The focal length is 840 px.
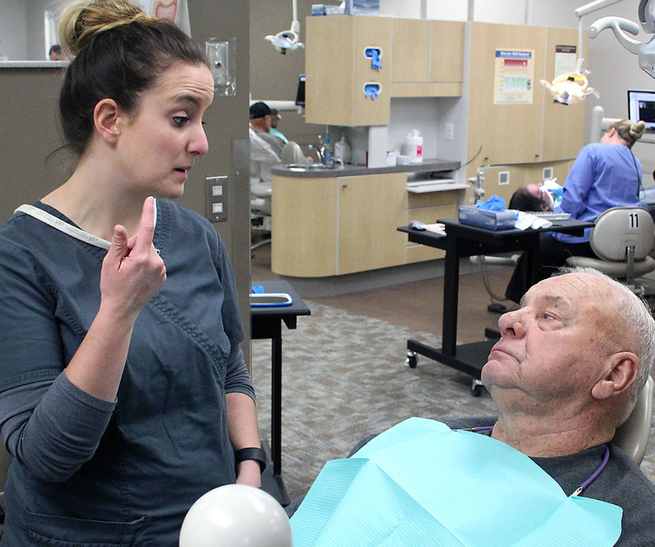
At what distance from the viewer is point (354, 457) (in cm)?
149

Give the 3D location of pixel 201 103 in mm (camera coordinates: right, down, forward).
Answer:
(-199, -268, 1338)

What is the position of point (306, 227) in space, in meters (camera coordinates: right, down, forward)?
(-0.15, -0.33, 6.02)

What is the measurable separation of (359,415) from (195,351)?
2.57m

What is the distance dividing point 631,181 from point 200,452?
4.54m

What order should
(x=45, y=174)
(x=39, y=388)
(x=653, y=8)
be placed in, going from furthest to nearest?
(x=45, y=174)
(x=653, y=8)
(x=39, y=388)

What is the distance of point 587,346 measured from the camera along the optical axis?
1.40m

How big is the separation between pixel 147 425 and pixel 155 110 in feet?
1.57

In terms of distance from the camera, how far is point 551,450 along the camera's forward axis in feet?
4.68

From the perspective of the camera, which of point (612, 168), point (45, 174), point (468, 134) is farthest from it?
point (468, 134)

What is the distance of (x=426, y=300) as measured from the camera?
606 cm

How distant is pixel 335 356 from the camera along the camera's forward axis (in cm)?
471

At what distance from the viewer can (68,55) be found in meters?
1.44

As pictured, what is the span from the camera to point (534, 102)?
23.6ft

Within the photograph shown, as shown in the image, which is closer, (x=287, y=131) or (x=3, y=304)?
(x=3, y=304)

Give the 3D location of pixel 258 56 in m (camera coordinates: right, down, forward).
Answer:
(-0.81, -2.53, 9.90)

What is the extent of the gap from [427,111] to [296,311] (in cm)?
451

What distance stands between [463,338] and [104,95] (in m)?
4.01

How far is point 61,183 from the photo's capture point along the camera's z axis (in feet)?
6.82

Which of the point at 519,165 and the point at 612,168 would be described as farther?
the point at 519,165

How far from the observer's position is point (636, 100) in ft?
21.4

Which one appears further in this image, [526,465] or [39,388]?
[526,465]

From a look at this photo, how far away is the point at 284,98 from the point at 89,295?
9.35 m
